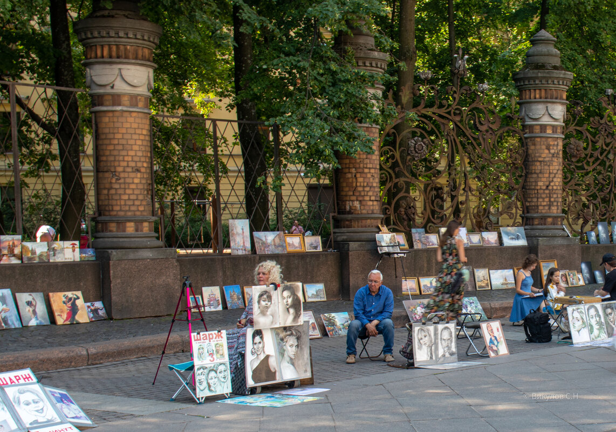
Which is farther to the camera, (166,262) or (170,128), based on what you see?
(170,128)

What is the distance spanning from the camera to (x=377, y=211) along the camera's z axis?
14531 mm

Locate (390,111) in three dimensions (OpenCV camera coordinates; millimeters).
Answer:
(1563, -1978, 13594)

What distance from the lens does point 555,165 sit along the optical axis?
1681 centimetres

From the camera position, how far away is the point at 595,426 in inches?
224

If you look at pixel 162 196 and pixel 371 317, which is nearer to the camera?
pixel 371 317

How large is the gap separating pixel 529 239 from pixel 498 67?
7886 millimetres

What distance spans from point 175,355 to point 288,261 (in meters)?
4.08

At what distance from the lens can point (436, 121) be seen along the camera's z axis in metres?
16.0

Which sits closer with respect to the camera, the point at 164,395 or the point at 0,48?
the point at 164,395

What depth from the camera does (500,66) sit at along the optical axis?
73.6ft

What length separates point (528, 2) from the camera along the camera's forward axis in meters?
22.6

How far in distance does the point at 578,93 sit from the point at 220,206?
12472mm

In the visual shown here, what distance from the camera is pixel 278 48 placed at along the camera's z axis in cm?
1323

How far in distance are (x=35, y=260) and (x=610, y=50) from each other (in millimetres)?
17598

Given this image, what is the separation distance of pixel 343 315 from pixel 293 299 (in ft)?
13.9

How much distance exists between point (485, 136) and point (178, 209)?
24.3 ft

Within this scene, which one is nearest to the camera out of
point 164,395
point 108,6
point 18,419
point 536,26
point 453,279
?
point 18,419

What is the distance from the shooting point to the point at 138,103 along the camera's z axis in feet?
38.0

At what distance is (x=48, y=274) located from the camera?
35.5ft

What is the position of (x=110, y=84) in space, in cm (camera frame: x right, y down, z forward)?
(-312, -209, 1134)

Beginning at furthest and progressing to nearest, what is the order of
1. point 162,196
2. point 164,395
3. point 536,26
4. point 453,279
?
point 536,26, point 162,196, point 453,279, point 164,395

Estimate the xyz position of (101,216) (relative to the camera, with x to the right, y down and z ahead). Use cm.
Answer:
(-331, 0, 1146)
